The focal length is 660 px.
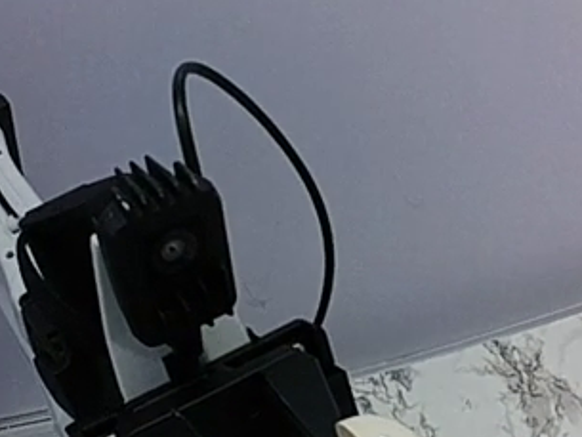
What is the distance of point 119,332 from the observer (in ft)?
0.723

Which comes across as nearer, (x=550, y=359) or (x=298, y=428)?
(x=298, y=428)

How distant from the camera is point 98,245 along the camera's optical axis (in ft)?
0.635

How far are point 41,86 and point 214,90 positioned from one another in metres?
0.170

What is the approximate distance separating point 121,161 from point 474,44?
0.382 m

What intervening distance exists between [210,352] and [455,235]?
547 mm

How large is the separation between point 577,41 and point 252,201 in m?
0.405

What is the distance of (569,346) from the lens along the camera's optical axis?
67.8cm

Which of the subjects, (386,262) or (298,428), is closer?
(298,428)

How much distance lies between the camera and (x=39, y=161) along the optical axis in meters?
0.622

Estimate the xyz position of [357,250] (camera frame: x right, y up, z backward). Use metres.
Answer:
(0.073, -0.036, -0.722)

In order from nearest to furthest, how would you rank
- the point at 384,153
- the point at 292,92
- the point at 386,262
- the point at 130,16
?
the point at 130,16
the point at 292,92
the point at 384,153
the point at 386,262

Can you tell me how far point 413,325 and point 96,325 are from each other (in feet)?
1.804

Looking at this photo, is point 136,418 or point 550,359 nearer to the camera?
point 136,418

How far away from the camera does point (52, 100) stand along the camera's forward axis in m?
0.602

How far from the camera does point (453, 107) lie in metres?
0.680

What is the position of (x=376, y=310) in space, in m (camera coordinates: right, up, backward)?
(0.100, -0.106, -0.754)

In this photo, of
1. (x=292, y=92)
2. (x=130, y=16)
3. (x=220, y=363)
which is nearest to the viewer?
(x=220, y=363)

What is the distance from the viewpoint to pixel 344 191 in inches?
27.30

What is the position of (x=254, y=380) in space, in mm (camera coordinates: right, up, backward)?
(-12, -54, -215)

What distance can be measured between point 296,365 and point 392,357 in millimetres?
592

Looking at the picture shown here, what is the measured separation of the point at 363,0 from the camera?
621 mm

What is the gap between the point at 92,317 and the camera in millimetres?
278
